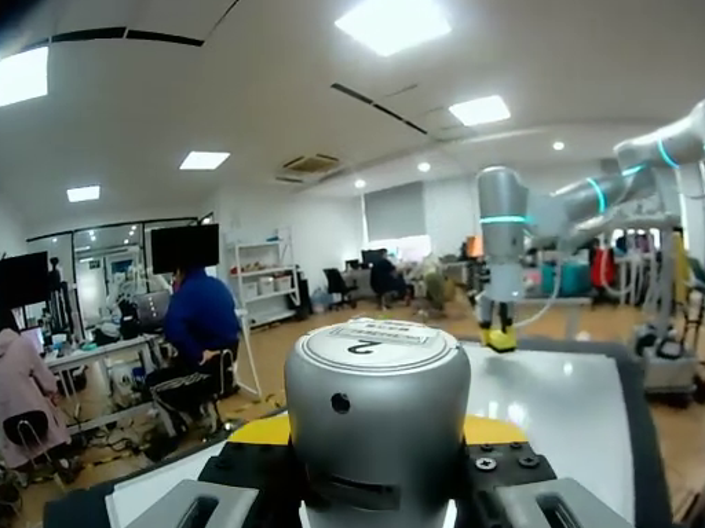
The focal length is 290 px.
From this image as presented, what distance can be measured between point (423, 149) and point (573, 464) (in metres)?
4.402

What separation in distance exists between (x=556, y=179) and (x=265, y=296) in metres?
5.371

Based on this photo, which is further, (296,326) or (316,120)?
(296,326)

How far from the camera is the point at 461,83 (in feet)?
7.475

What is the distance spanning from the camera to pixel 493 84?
2.237 metres

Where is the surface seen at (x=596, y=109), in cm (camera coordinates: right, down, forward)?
(278.2, -197.6, 216.9)

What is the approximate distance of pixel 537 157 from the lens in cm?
395.3

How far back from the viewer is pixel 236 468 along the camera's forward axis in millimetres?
61

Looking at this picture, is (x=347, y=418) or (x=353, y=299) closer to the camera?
(x=347, y=418)

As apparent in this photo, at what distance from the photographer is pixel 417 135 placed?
145.21 inches

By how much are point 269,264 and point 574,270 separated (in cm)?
485.5

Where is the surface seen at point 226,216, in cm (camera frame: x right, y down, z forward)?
(-224.8, -87.5, 482.5)

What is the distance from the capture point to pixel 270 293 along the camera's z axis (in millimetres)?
4938

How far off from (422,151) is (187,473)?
448.2 centimetres

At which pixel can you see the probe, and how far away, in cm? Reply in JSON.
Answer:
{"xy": [376, 407], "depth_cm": 6.0}

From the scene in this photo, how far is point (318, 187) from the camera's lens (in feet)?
18.320

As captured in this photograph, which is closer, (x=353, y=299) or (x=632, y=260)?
(x=632, y=260)

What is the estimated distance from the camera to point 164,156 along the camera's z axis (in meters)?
3.005
